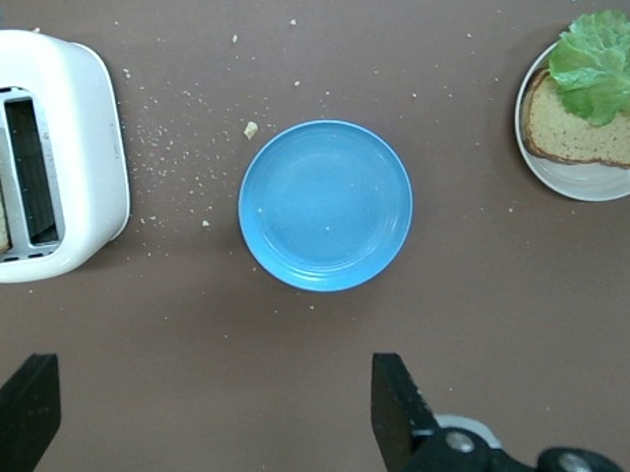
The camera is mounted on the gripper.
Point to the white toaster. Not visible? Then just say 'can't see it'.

(77, 144)

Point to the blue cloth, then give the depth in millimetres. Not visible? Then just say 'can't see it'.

can't see it

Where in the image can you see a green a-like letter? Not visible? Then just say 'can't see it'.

can't see it

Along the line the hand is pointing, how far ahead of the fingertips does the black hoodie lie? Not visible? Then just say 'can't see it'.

can't see it

